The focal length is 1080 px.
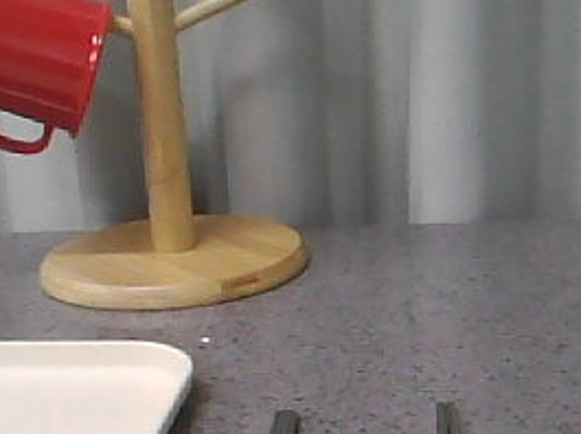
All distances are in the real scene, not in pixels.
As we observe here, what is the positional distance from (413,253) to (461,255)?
0.090ft

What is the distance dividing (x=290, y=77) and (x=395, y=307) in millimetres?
193

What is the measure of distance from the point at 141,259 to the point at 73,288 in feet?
0.147

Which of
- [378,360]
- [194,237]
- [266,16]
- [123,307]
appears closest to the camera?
[378,360]

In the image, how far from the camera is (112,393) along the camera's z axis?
43.9cm

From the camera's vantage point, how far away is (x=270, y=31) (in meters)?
0.654

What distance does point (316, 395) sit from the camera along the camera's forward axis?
43.2cm

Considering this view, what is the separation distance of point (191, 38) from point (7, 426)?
1.051ft

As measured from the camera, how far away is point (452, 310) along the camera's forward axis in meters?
0.520

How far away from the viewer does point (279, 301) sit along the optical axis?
543mm

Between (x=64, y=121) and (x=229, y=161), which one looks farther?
(x=229, y=161)

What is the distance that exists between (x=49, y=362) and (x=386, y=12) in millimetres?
313

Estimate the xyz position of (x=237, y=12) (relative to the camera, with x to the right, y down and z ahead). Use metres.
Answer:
(-0.032, -0.122, 0.653)

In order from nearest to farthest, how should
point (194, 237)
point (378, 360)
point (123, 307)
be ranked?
point (378, 360), point (123, 307), point (194, 237)

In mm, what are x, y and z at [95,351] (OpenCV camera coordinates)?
(-84, 58, 461)

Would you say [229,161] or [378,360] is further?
[229,161]

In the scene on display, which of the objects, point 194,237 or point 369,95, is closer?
point 194,237

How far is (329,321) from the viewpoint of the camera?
51.2cm

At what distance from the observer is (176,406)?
0.401 m

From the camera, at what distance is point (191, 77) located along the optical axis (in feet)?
2.213

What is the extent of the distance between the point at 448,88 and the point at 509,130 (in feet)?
0.155

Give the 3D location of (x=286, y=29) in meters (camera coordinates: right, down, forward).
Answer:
(-0.003, -0.112, 0.654)

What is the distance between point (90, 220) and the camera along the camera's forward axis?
70.2 cm
